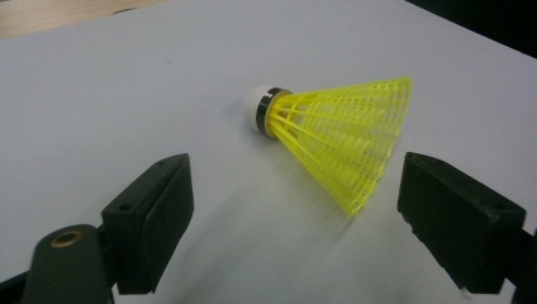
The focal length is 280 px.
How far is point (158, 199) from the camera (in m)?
0.070
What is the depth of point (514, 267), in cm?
6.2
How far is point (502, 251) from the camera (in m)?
0.063
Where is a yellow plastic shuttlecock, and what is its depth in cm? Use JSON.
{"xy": [336, 124], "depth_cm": 11.1}
